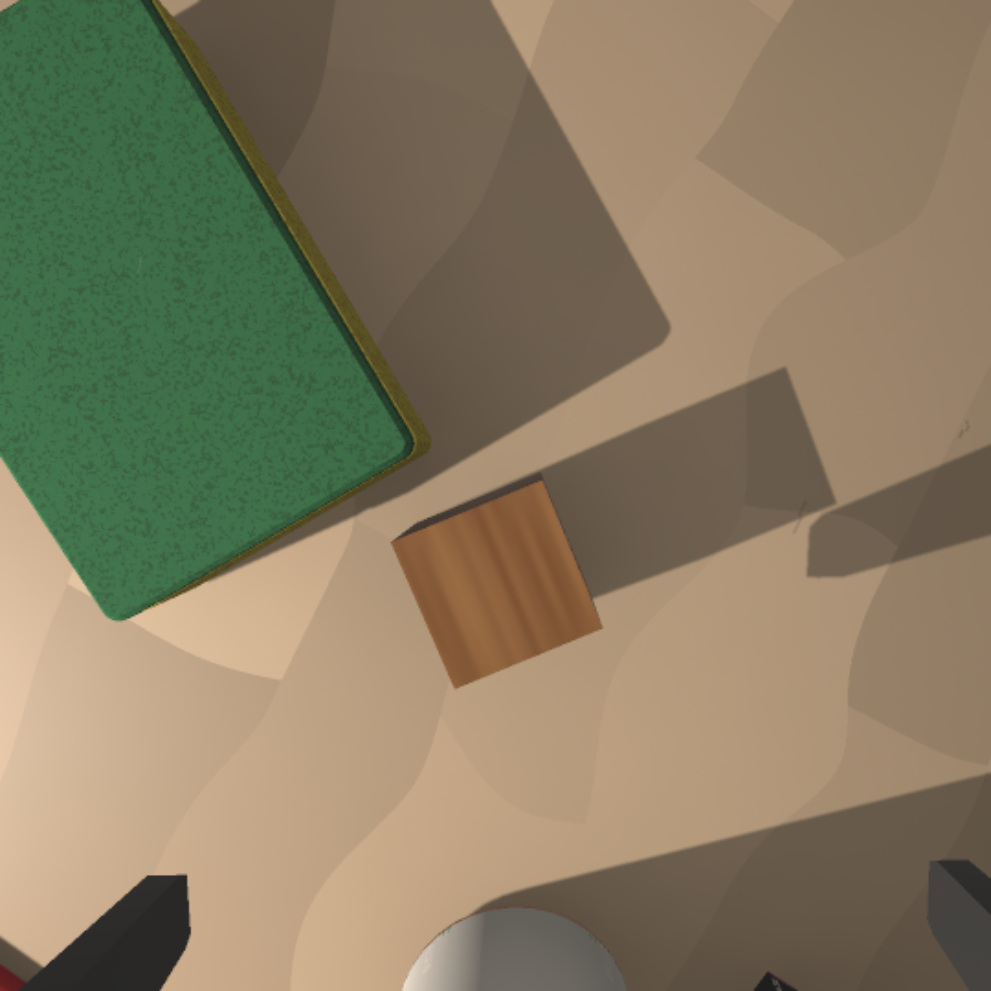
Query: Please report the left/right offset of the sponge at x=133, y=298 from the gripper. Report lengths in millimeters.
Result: left: 75 mm
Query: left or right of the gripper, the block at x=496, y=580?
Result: left
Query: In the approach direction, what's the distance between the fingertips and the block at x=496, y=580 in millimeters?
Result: 35 mm
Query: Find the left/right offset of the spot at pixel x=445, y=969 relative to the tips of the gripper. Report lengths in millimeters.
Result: left: 24 mm
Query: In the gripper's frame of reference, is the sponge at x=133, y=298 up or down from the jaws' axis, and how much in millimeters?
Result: up: 90 mm
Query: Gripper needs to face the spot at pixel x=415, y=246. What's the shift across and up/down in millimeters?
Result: left: 31 mm; up: 106 mm
